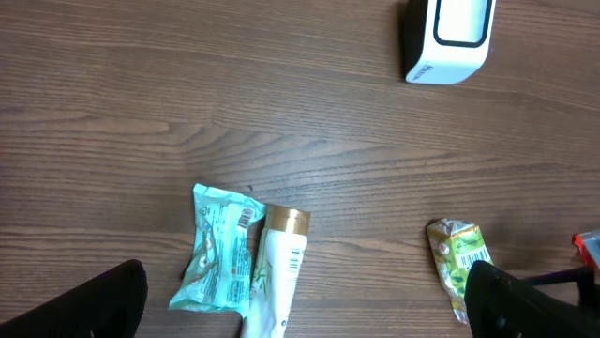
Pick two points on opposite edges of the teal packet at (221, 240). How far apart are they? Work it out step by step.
Physical span ≈ 12.3 cm
Opposite edges: (207, 311), (232, 193)
Span in pixels = √((232 − 207)² + (311 − 193)²) = 121 px
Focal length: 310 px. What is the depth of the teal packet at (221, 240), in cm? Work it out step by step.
Distance from the camera = focal length × physical span ÷ span in pixels = 310 × 12.3 ÷ 121 = 31.5 cm
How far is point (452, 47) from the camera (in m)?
0.354
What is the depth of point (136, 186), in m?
0.330
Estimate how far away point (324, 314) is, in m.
0.356
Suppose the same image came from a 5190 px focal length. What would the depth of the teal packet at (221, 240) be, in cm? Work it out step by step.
Distance from the camera = focal length × physical span ÷ span in pixels = 5190 × 12.3 ÷ 121 = 527.6 cm
